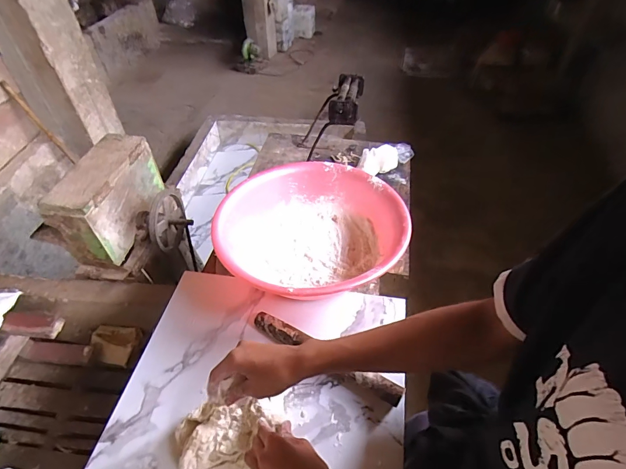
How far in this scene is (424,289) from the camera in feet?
6.22

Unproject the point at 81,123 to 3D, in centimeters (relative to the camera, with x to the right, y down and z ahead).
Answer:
(-108.9, -52.3, 170.5)

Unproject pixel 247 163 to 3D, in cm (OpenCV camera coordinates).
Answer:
(-45.9, -49.9, 254.3)

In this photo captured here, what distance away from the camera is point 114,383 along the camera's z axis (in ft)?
3.54

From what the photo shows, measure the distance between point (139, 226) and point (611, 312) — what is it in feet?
3.84

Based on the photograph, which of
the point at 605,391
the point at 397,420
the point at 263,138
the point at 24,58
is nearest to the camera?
the point at 605,391

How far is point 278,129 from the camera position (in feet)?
8.30

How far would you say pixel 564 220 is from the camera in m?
1.87

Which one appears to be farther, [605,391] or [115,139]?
[115,139]

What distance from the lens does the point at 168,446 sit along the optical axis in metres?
0.61

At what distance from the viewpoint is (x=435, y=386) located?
0.55 meters

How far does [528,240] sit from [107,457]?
1949mm

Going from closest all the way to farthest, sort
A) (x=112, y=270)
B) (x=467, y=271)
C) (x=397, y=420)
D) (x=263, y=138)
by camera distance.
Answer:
1. (x=397, y=420)
2. (x=112, y=270)
3. (x=467, y=271)
4. (x=263, y=138)

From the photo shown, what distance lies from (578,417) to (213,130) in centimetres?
257.6

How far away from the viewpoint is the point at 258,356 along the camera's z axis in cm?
47.1

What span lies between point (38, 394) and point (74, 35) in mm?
1445

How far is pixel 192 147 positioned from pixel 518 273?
250.7cm

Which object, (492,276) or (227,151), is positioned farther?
(227,151)

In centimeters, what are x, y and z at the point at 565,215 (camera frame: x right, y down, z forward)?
(128.0, -9.8, 187.3)

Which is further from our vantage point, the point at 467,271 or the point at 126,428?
the point at 467,271

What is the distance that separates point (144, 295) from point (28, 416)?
0.44 meters

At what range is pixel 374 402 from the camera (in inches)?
24.92

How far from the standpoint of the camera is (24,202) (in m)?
1.55
